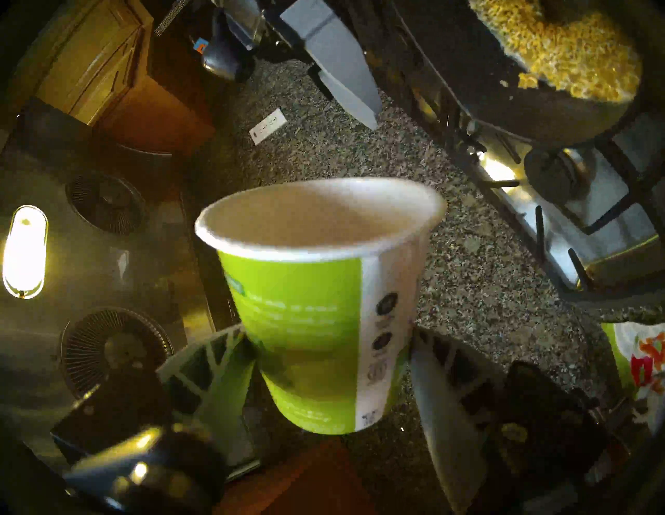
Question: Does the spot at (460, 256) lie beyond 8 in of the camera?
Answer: yes

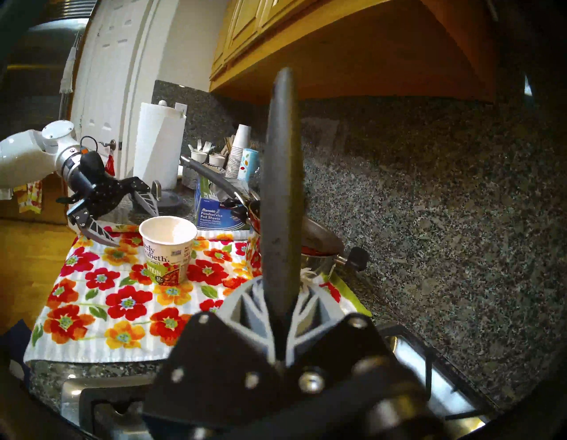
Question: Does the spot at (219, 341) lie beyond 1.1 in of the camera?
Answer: yes

